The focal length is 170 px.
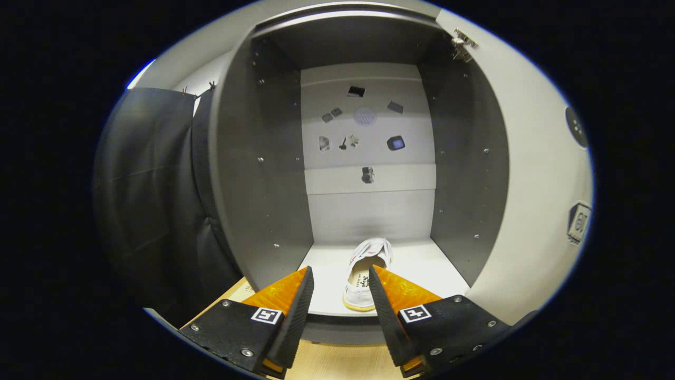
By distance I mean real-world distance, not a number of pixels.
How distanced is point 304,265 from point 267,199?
201 millimetres

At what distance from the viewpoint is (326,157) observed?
1.381 feet

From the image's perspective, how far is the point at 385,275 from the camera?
0.400 ft

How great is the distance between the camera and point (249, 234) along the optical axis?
21.4cm

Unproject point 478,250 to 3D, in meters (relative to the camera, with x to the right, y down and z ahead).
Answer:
(0.232, 0.104, 0.212)

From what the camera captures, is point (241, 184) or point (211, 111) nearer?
point (211, 111)

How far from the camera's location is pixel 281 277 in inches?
10.84

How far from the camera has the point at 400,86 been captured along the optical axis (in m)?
0.354

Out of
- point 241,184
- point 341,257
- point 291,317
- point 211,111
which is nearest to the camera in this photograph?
point 291,317

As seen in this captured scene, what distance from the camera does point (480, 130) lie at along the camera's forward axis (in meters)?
0.190

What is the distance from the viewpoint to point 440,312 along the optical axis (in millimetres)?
57

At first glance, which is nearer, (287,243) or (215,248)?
(287,243)

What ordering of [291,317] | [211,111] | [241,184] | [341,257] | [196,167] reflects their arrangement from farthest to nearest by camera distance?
[196,167]
[341,257]
[241,184]
[211,111]
[291,317]

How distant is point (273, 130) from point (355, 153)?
0.679 ft

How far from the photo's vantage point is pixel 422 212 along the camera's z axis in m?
0.419

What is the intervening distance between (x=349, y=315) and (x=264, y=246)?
187 mm

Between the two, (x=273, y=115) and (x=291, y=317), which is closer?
(x=291, y=317)

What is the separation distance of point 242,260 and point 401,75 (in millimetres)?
590

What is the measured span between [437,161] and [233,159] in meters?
0.423

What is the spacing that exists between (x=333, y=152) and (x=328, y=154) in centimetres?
1.4

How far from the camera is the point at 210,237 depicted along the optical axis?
76.8cm

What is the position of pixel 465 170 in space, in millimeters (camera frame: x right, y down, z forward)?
(231, -56, 260)

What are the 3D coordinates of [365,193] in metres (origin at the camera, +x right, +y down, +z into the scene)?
(0.059, -0.009, 0.428)
